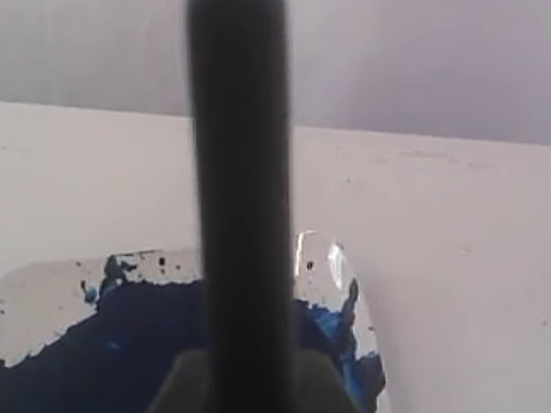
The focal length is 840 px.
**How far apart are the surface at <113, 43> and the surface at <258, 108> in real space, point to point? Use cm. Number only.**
79.6

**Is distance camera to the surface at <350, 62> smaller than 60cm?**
No

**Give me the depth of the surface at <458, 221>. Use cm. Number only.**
58.6

